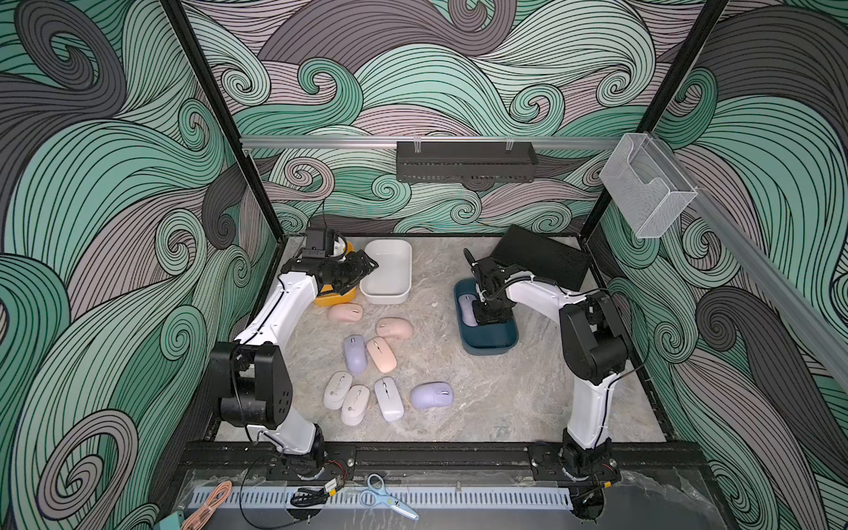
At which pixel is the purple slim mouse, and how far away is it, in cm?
(356, 354), 90.9 cm
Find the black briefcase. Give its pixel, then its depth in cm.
(543, 252), 112.6 cm
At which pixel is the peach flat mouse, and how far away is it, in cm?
(377, 349), 91.5 cm
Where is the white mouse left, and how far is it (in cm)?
(340, 383), 85.2 cm
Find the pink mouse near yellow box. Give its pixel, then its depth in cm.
(338, 312), 100.1 cm
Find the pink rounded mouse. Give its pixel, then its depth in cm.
(393, 328), 95.2 cm
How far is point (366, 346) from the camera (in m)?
0.928
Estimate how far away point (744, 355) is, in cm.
67.1
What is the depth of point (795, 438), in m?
0.581
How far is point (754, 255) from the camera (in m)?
0.628
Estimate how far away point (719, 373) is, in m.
0.729
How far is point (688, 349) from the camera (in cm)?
81.1
